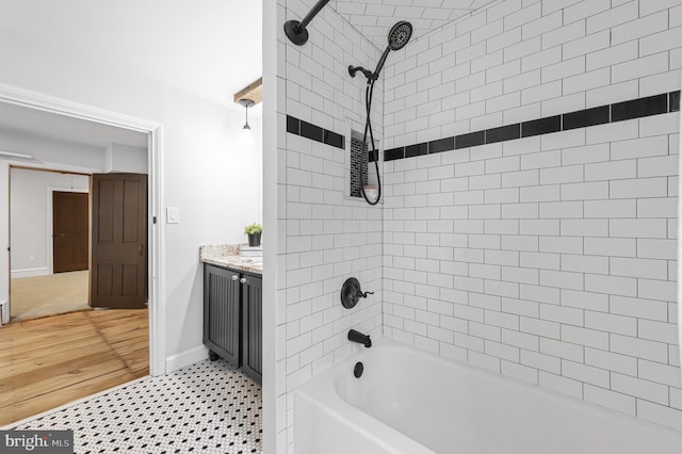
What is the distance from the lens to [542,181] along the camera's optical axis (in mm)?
1326

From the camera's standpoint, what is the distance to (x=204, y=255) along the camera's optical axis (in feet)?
8.54

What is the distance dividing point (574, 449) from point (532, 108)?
1.45 metres

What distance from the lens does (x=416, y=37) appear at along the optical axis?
5.64 ft

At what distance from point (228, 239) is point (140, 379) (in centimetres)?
129

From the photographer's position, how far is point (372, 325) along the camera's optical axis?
1.82m

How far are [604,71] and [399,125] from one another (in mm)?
934

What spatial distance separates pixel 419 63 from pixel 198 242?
221 centimetres

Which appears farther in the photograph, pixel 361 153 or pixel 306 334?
pixel 361 153

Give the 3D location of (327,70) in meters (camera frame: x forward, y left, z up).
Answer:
(1.49, 0.07, 0.78)

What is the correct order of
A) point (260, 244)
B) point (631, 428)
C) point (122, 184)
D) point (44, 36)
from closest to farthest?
point (631, 428) → point (44, 36) → point (260, 244) → point (122, 184)

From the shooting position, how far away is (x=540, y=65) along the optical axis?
1.33m

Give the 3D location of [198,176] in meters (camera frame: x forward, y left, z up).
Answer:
(2.59, 1.24, 0.44)

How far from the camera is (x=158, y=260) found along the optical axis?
2.34 metres

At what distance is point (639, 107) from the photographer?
1.12 m

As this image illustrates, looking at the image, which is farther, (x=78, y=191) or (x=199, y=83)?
(x=78, y=191)

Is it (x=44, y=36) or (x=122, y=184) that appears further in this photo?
(x=122, y=184)

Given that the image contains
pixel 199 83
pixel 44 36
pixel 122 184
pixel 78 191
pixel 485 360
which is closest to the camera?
pixel 485 360

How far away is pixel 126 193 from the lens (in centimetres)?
439

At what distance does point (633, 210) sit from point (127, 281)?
17.7ft

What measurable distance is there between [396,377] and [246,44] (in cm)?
225

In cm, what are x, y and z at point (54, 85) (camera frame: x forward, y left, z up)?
(192, 185, 91)

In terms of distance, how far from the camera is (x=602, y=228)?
120 centimetres
